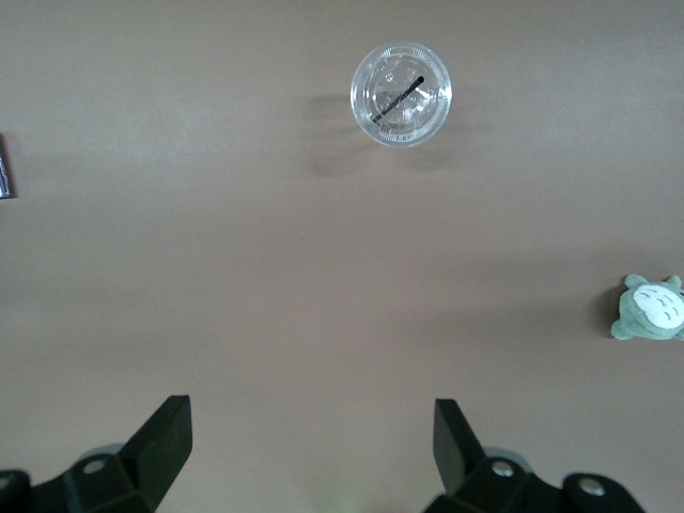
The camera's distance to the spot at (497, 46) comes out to 522mm.
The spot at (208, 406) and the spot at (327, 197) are 366mm apart.
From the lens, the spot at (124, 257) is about 581mm away.
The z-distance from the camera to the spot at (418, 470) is 650mm.
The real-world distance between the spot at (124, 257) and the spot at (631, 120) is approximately 713mm.
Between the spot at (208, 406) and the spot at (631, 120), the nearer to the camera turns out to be the spot at (631, 120).
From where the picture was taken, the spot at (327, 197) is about 563mm away.
